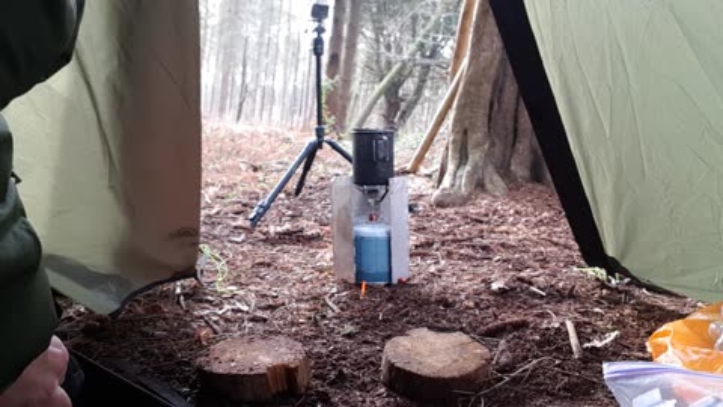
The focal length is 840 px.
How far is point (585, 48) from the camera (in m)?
1.215
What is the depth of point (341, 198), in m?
1.509
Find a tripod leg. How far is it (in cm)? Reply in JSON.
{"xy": [280, 184], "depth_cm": 193.5}
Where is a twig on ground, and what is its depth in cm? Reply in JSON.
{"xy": [515, 374], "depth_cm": 120.5}
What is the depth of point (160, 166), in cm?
128.2
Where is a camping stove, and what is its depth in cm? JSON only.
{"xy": [371, 214], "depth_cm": 149.4}
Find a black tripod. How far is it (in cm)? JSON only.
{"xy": [311, 145], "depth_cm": 207.7}
